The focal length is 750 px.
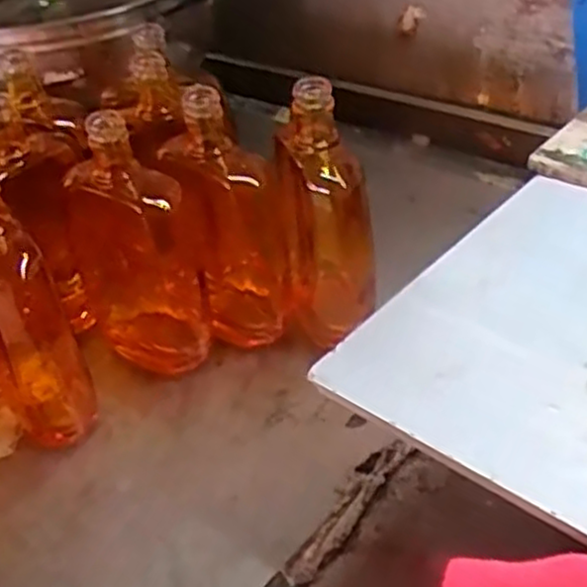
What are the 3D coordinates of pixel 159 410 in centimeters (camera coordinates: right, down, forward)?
(-9.7, 8.5, 54.3)

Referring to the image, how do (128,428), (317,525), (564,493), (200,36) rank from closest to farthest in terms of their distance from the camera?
1. (564,493)
2. (317,525)
3. (128,428)
4. (200,36)

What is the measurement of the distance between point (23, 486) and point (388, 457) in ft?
0.79

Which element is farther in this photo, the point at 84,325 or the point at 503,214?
the point at 84,325

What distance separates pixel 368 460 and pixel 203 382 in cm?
13.9

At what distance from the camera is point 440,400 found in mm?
361

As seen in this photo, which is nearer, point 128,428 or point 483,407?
point 483,407

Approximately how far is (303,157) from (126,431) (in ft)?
0.74

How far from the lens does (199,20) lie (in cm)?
73.7

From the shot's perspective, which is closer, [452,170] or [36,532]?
[36,532]

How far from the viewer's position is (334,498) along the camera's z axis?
46.9 cm

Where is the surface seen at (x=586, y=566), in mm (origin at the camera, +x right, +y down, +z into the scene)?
(103, 96, 266)

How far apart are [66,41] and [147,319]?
0.904 feet

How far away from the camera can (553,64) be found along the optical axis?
708 millimetres

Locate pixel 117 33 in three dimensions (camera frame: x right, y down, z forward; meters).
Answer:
(-0.159, -0.235, 0.678)

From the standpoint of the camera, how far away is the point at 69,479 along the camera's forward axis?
49.2 cm

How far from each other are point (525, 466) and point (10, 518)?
32.3 cm

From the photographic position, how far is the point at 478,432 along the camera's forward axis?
343mm

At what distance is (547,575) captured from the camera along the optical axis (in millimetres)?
277

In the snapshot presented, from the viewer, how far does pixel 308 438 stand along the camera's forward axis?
51.3cm

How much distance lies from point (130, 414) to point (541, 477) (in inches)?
12.39

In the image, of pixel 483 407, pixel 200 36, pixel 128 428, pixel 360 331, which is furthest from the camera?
pixel 200 36

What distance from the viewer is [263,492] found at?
477mm
